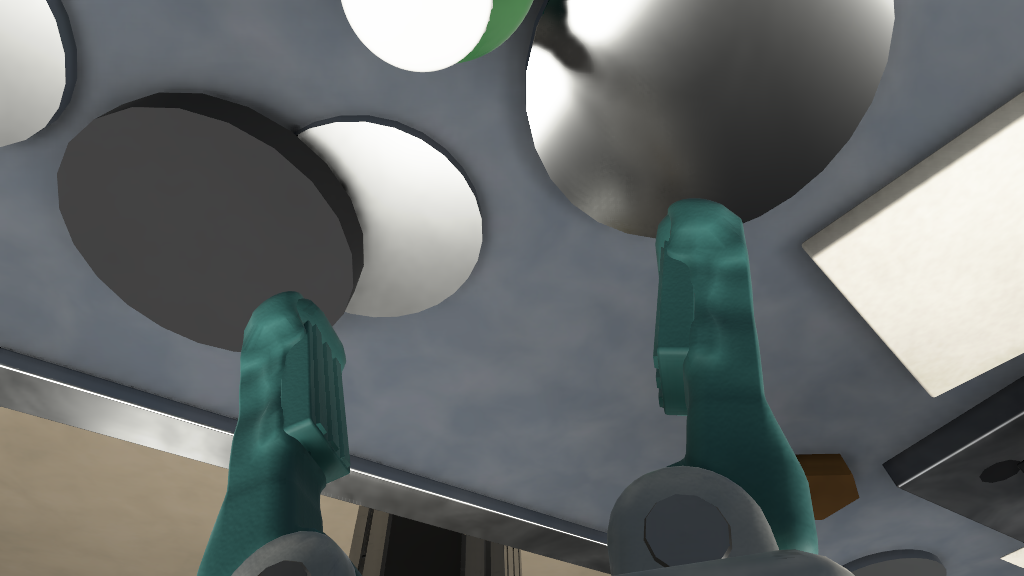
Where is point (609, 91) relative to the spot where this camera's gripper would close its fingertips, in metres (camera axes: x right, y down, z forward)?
(0.046, -0.082, 0.107)

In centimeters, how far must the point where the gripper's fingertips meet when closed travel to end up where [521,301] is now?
18.6

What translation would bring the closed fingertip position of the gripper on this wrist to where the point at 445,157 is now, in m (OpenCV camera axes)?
(-0.025, -0.058, 0.124)

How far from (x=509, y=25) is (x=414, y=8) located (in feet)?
0.181

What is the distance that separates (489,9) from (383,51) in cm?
2.2

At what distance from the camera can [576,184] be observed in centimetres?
25.5

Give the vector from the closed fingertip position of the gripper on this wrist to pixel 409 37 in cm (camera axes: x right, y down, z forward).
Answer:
(-1.4, -4.7, -2.0)

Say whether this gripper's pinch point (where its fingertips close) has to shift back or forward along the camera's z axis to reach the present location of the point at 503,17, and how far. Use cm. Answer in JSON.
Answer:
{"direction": "forward", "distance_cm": 2.0}

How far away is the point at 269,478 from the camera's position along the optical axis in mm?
85

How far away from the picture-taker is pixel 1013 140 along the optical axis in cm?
24.4

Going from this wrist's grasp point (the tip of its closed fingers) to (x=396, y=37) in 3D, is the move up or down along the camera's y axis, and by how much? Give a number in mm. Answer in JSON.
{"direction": "up", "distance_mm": 46}

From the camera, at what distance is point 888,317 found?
1.003ft

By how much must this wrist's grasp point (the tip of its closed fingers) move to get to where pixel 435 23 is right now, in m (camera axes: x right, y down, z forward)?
(-0.009, -0.049, -0.021)

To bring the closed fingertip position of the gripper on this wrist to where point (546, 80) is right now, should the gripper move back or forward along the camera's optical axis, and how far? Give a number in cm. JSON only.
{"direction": "forward", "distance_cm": 10.3}

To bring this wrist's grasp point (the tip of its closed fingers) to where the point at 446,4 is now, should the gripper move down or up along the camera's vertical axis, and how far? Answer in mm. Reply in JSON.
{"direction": "up", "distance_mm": 51}

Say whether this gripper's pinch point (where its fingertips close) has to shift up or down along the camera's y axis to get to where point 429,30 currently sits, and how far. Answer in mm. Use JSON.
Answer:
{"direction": "up", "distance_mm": 48}

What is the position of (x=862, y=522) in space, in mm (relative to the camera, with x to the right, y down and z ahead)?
(298, 199, 467)

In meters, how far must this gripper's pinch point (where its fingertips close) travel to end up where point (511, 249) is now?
0.166

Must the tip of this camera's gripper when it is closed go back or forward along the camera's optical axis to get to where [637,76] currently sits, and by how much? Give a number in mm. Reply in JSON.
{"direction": "forward", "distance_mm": 104}
